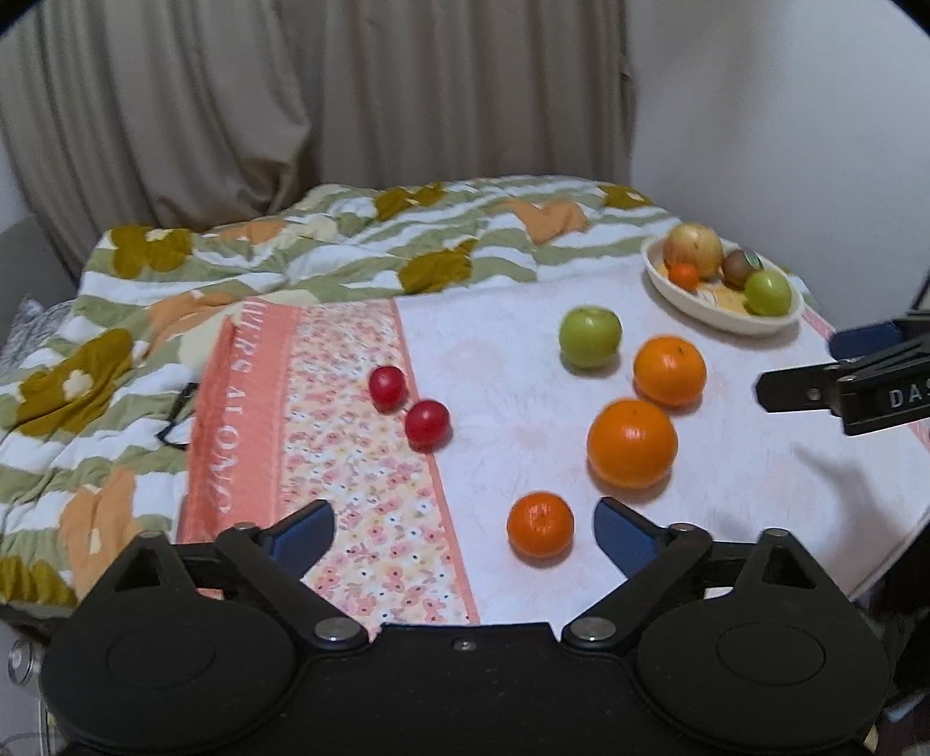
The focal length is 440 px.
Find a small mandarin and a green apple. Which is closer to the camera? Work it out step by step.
Small mandarin: pixel (540, 524), depth ≈ 21.8 cm
Green apple: pixel (589, 337), depth ≈ 31.4 cm
Depths: 21.8 < 31.4
Closer: small mandarin
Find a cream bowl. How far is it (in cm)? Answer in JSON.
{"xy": [685, 296], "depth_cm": 35.9}
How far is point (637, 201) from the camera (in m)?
1.088
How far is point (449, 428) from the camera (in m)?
0.294
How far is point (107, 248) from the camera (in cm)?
75.4
